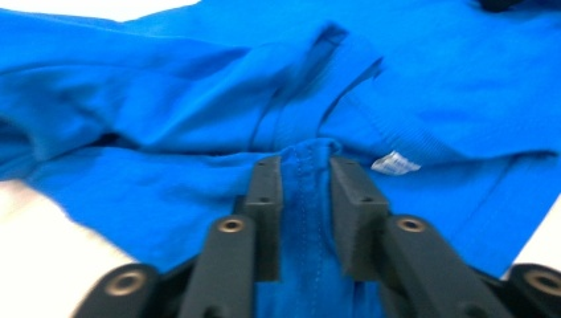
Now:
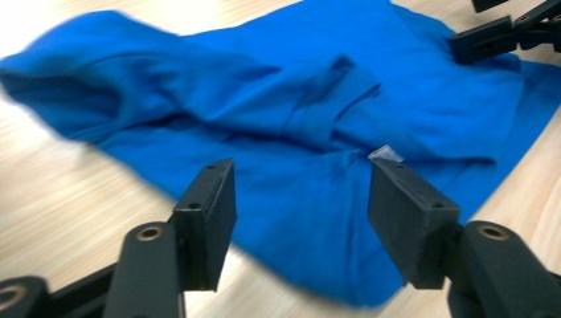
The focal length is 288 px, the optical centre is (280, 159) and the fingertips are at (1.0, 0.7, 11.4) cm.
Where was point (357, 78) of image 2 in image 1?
[352, 52]
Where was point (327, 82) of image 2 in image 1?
[310, 65]
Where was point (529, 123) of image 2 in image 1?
out of view
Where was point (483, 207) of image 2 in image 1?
[545, 220]
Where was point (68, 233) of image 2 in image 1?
out of view
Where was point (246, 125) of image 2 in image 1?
[199, 143]
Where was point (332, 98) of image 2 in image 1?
[318, 87]
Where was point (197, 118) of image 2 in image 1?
[133, 142]
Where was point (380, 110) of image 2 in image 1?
[382, 96]
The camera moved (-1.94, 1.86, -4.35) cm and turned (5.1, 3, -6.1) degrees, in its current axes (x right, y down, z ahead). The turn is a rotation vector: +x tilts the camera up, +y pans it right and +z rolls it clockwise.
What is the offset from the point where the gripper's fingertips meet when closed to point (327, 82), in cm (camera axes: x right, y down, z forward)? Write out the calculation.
Same point in image 1: (310, 65)
Lens distortion: small
Corrected for the turn = (310, 65) rotated by (-5.1, -3, 6.1) degrees = (302, 96)
Disparity in x = 302 - 327 = -25 px
Pixels from centre = 302 - 280 = 22 px
Depth = (focal length · move right - pixels from centre · move ahead) / disparity = (288 · (-1.94) - 22 · (-4.35)) / (-25) = (-558.72 - (-95.7)) / (-25) = -463.02 / (-25) = 18.5 cm
Right of the camera = (x - centre x) · depth / focal length = (327 - 280) · 18.5 / 288 = 3.0 cm
Down from the camera = (y - centre y) · depth / focal length = (82 - 159) · 18.5 / 288 = -4.9 cm
From the fingertips = (right, down, depth) - fingertips = (3.0, -4.9, 18.5) - (1.0, 0.7, 11.4) = (2.0, -5.6, 7.1) cm
Would closing now pinch that exact spot? no
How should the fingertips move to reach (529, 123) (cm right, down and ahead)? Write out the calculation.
Same point in image 1: out of view, so can't triangulate
Estimated depth ≈ 19.0 cm
Right of the camera ≈ 16.6 cm
Down from the camera ≈ -2.4 cm
From the fingertips = (right, down, depth) - fingertips = (16.6, -2.4, 19.0) - (1.0, 0.7, 11.4) = (15.6, -3.1, 7.6) cm
Would closing now pinch that exact spot? no
